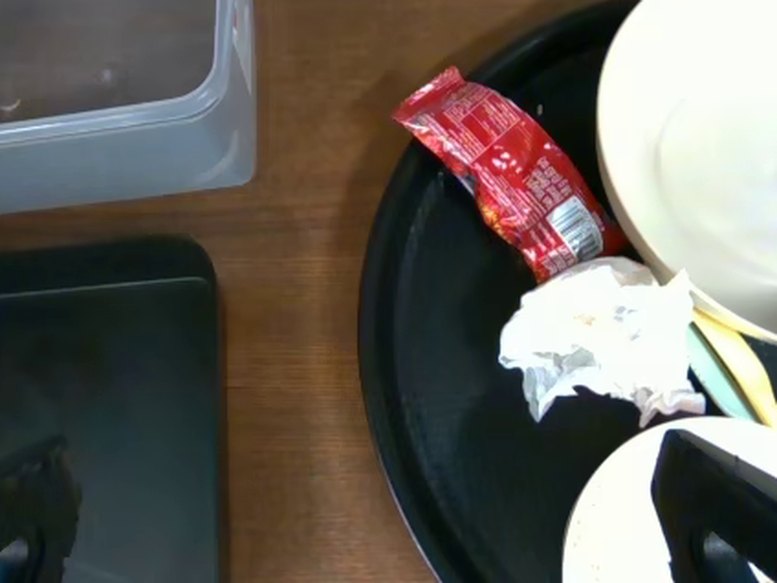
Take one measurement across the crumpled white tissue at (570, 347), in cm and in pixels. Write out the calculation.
Actual span: about 8.3 cm
Edges: (498, 357), (691, 333)
Span in pixels = sqrt((691 - 498)^2 + (357 - 333)^2) = 194 px
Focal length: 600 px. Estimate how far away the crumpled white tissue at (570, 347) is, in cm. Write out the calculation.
Depth = focal length * actual span / span in pixels = 600 * 8.3 / 194 = 25.7 cm
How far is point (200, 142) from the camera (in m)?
0.253
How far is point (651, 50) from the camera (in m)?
0.293
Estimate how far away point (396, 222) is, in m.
0.287
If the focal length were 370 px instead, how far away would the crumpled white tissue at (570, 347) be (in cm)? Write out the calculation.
Depth = focal length * actual span / span in pixels = 370 * 8.3 / 194 = 15.8 cm
